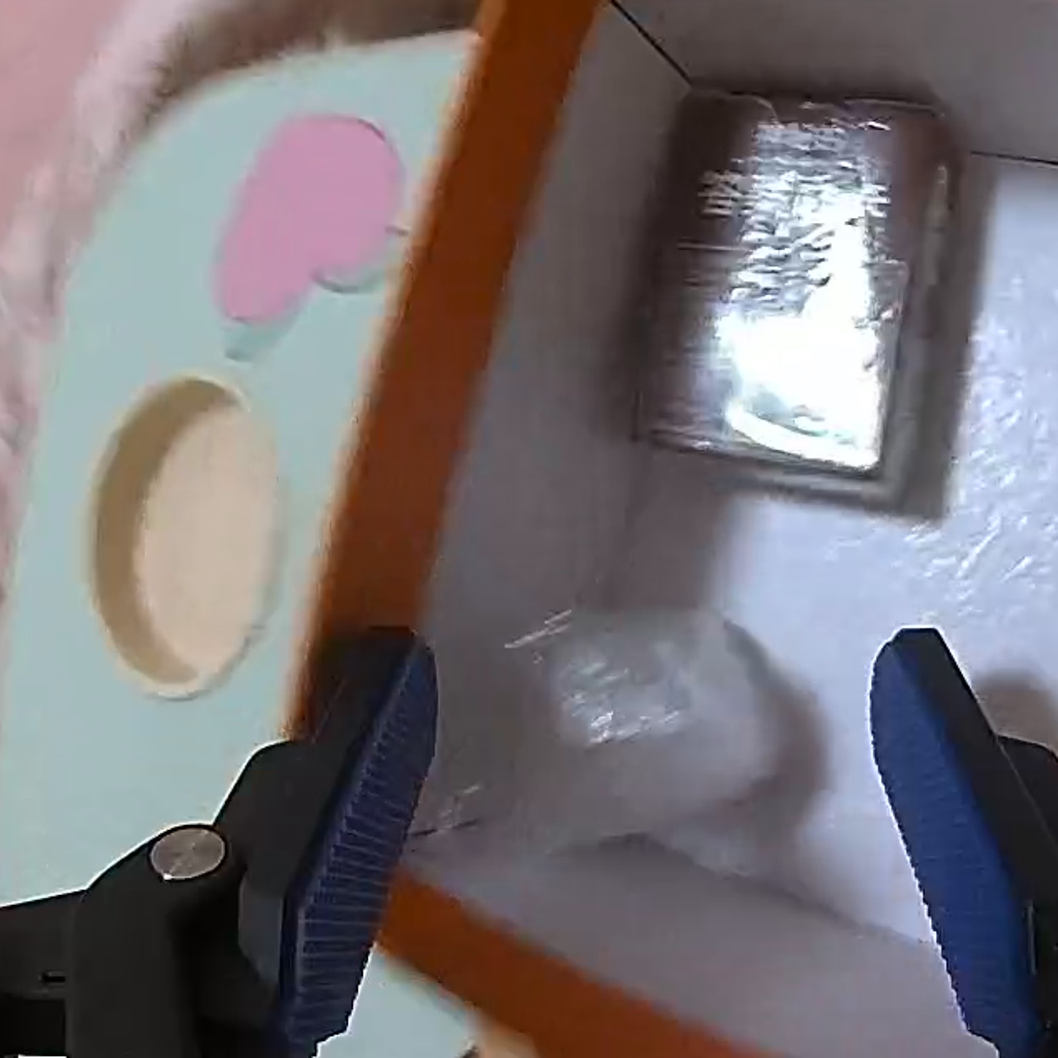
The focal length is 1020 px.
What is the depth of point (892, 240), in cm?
14.3
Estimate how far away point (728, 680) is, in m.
0.14
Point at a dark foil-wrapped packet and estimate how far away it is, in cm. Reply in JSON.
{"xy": [795, 295], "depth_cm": 14.6}
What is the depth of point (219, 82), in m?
0.26
